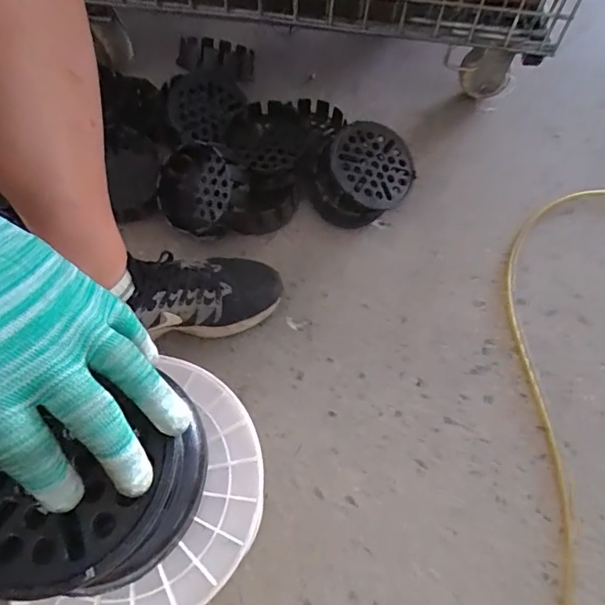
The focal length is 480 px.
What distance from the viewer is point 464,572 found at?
51.0cm

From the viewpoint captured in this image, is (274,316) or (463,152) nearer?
(274,316)

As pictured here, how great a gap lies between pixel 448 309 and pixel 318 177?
258mm

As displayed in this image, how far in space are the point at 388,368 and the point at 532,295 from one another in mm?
237

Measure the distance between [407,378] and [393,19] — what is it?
512 millimetres

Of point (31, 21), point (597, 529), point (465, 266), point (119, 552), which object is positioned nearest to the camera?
point (119, 552)

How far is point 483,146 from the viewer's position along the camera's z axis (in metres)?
0.789

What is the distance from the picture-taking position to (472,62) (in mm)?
699

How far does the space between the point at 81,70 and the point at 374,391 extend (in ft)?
1.516

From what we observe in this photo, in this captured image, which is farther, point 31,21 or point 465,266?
point 465,266

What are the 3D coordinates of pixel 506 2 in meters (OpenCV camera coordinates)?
(0.265, -0.390, 0.619)

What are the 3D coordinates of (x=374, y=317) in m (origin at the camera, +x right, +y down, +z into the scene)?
(0.098, 0.021, 0.651)

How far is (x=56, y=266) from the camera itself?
25.6cm

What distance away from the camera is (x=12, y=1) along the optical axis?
13.29 inches

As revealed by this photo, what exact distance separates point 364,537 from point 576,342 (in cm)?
37.4

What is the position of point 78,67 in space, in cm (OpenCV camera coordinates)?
(-18.1, -19.0, 38.4)

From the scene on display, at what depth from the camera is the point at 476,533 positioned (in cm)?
52.6

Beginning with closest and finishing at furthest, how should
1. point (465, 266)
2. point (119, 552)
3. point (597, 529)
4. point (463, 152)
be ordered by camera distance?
point (119, 552)
point (597, 529)
point (465, 266)
point (463, 152)

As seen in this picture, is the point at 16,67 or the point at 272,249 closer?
the point at 16,67

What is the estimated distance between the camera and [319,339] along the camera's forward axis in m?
0.634

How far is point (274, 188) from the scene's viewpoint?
696mm

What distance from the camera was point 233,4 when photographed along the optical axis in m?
0.659

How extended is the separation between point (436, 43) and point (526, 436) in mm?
538
